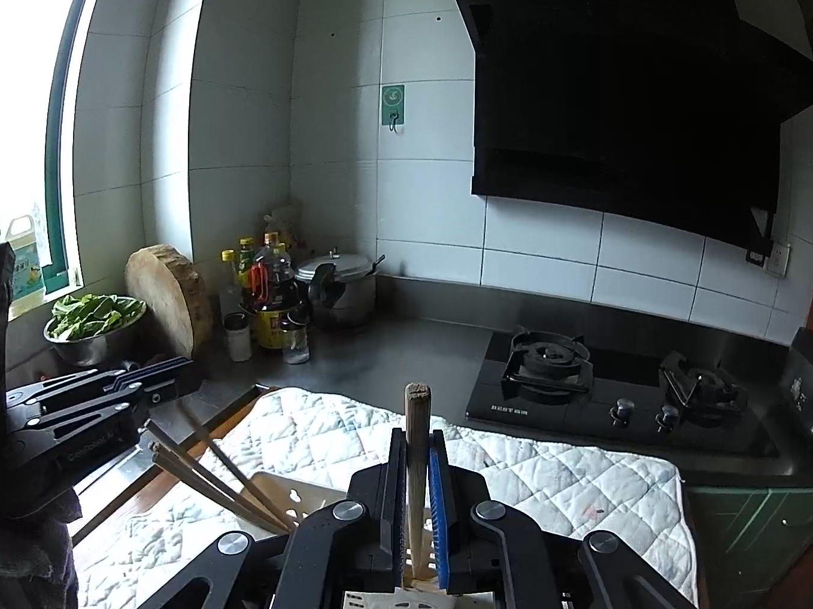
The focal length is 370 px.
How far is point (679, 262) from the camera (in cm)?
80.4
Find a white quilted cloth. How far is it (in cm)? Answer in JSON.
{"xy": [298, 433], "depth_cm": 56.4}
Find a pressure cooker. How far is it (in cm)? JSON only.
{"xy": [341, 282], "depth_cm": 91.3}
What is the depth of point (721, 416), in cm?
61.0
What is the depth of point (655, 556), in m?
0.33
